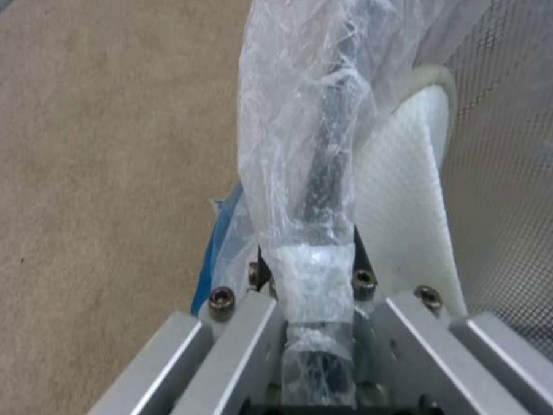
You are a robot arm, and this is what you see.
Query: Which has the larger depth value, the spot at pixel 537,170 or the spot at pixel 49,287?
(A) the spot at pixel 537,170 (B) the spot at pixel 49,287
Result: (B) the spot at pixel 49,287
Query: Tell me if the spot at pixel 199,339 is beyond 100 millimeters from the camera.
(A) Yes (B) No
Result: (B) No
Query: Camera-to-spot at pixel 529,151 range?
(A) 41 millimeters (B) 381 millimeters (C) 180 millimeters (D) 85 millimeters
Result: (C) 180 millimeters
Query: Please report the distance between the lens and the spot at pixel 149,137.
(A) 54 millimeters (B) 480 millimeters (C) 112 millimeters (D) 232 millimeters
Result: (B) 480 millimeters
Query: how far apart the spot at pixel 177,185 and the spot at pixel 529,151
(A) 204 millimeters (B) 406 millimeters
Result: (B) 406 millimeters
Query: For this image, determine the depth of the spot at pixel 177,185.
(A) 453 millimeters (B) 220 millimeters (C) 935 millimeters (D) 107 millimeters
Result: (A) 453 millimeters
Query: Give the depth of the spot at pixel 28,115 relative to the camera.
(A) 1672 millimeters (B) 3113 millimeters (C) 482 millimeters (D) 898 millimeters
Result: (C) 482 millimeters
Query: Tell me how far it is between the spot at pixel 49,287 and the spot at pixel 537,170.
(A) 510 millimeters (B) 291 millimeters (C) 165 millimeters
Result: (A) 510 millimeters
